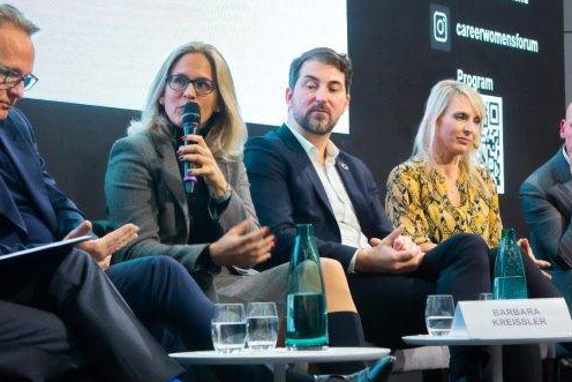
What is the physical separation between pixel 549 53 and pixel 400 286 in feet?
13.2

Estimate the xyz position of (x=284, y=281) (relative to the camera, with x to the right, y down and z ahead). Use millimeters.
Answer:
(-4, 214, 3165)

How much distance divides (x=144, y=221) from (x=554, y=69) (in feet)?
14.4

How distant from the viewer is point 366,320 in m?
3.47

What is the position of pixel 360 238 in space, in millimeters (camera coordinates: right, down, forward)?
(211, 135, 3790)

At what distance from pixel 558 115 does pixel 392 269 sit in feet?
13.3

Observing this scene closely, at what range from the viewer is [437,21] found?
6308 millimetres

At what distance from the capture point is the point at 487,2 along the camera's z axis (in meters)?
6.71

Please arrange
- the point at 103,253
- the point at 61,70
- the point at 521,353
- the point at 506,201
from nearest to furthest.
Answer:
the point at 103,253, the point at 521,353, the point at 61,70, the point at 506,201

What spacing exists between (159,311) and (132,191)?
596mm

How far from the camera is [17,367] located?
2.21m

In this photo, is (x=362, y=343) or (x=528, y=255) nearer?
(x=362, y=343)

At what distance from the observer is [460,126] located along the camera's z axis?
13.3 feet

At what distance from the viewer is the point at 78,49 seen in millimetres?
4103

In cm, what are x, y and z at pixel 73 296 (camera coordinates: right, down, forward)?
(-37, 18, 226)

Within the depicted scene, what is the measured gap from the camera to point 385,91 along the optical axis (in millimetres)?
5981

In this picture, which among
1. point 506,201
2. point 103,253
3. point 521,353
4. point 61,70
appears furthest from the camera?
point 506,201

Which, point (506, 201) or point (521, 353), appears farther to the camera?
point (506, 201)

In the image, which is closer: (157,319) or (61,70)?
(157,319)

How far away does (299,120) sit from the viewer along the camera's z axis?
3783 millimetres

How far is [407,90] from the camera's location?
610 centimetres

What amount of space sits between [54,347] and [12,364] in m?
0.08

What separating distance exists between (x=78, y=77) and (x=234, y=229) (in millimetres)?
1357
